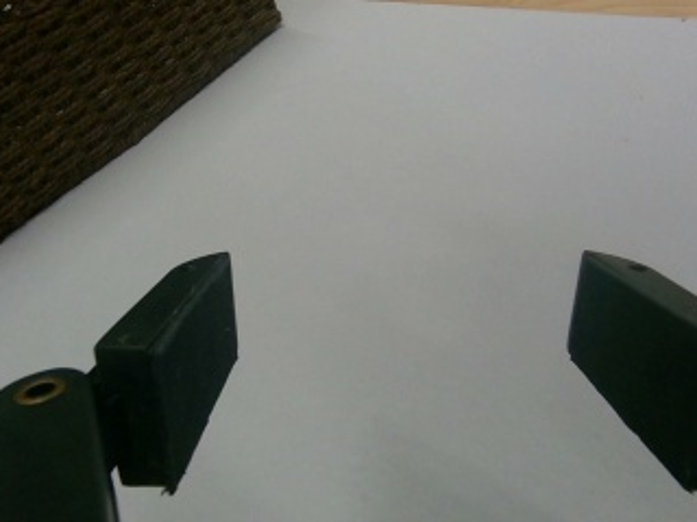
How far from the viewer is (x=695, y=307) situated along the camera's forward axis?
0.074 meters

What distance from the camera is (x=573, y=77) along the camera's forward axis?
11.52 inches

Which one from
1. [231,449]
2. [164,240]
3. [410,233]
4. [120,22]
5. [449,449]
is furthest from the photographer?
[120,22]

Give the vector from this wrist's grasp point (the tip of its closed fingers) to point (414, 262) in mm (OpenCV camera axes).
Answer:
(22, -6, 124)

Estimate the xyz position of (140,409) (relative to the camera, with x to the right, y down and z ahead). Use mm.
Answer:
(-30, 22, 69)

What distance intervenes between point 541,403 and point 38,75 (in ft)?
1.161

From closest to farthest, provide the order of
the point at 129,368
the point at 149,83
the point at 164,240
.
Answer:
the point at 129,368, the point at 164,240, the point at 149,83

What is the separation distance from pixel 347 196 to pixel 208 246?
87 mm

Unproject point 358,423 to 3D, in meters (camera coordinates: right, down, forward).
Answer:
(0.004, 0.066, 0.193)

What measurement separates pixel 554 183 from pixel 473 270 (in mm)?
69

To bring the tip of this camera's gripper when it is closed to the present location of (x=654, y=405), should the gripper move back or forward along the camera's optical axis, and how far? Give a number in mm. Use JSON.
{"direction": "back", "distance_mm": 35}

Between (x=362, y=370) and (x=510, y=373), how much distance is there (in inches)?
2.44

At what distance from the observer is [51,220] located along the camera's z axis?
33.6cm

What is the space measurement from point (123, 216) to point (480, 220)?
23.1 cm

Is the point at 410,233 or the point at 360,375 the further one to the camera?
the point at 410,233

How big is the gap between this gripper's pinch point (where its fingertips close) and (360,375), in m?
0.103

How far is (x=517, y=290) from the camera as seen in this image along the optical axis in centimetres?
21.2

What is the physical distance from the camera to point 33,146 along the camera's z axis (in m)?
0.324

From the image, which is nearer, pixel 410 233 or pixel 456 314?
pixel 456 314

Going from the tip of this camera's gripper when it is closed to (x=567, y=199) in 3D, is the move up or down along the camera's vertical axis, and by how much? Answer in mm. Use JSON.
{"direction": "up", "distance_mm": 38}

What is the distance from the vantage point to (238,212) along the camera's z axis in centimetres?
29.3

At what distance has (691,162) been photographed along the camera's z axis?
23.1 cm

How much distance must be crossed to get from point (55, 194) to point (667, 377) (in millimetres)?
384

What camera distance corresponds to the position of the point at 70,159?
34.4 centimetres

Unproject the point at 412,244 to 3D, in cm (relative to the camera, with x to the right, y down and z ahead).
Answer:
(3.3, -0.8, 24.3)

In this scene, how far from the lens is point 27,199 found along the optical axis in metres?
0.333

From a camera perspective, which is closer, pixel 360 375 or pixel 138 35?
pixel 360 375
